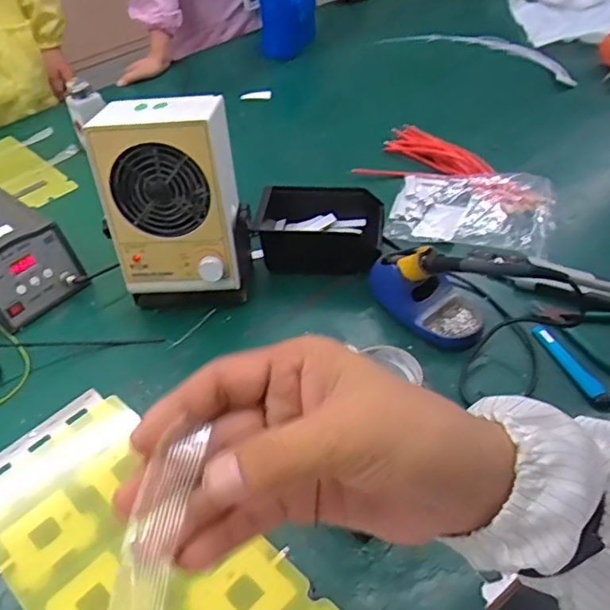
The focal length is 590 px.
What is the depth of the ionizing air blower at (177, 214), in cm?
71.6
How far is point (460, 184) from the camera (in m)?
0.913
